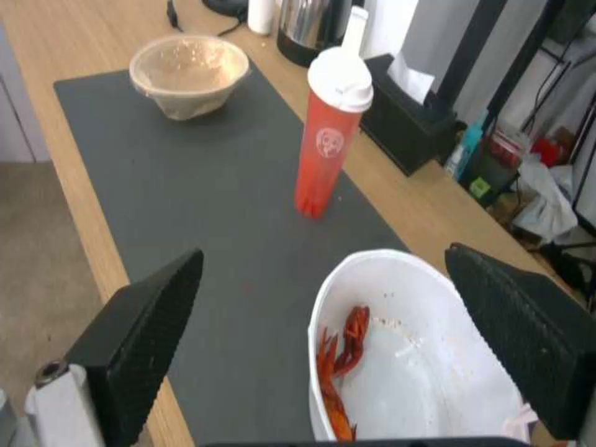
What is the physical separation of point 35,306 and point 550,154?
2.777 meters

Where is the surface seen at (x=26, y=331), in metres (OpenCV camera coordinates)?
(-0.936, 0.275, 1.024)

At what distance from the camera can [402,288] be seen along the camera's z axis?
41.4cm

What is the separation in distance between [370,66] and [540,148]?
1925 mm

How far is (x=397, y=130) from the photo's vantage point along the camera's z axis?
2.076 ft

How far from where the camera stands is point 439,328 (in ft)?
1.334

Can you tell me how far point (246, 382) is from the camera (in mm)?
355

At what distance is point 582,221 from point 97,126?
9.828 ft

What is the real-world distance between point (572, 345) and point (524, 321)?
13 millimetres

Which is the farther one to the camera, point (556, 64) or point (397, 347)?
point (556, 64)

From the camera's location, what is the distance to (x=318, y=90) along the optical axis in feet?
1.253

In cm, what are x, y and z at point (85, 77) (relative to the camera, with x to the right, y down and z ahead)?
(-39.7, -20.6, 55.5)

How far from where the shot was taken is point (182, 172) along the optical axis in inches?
19.46

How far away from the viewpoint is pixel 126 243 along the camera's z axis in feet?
1.333

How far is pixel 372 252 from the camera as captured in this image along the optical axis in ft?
1.267

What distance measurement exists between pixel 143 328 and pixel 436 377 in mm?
421

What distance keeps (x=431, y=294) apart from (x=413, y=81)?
39.1cm

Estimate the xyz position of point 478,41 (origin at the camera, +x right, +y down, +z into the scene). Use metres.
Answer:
(0.402, -0.308, 0.667)

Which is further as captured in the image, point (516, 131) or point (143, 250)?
point (516, 131)

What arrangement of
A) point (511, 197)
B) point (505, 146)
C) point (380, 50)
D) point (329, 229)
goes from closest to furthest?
point (329, 229), point (380, 50), point (505, 146), point (511, 197)

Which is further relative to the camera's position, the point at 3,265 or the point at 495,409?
the point at 3,265

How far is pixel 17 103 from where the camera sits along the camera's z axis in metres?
1.188

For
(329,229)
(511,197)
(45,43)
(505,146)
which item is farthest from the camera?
(511,197)
